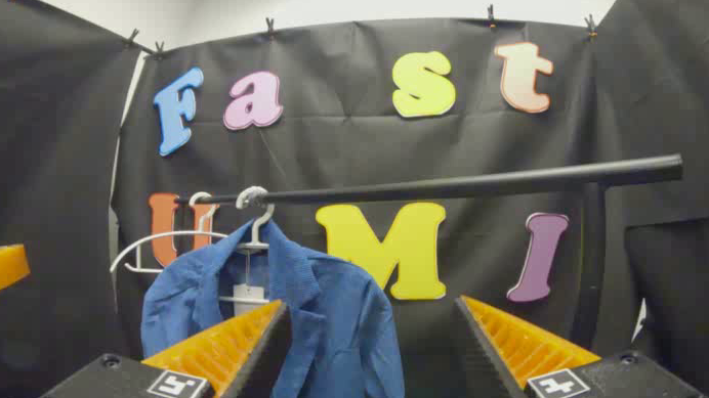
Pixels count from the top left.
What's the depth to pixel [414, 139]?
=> Close to 89.1 centimeters.
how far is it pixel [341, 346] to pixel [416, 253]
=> I'd say 46.8 centimeters.
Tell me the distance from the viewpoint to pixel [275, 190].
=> Roughly 91.2 centimeters from the viewpoint.
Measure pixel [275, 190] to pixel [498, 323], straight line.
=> It comes to 84.7 centimeters.
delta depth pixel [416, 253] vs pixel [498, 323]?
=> I'd say 73.5 centimeters.
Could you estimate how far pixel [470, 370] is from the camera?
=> It's about 10.9 centimeters away.
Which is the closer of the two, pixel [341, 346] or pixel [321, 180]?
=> Looks like pixel [341, 346].
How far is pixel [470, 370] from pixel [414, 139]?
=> Around 83.5 centimeters.
